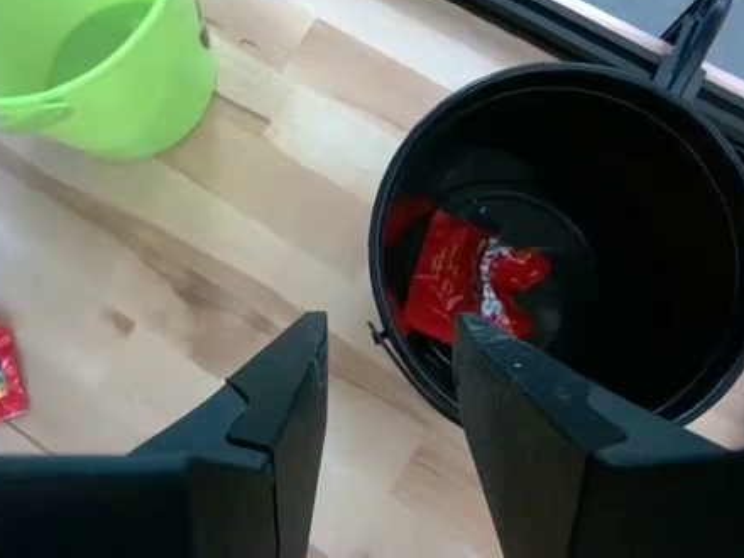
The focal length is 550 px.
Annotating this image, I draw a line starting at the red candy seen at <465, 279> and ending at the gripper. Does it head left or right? left
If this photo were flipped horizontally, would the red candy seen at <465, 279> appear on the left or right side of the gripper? left
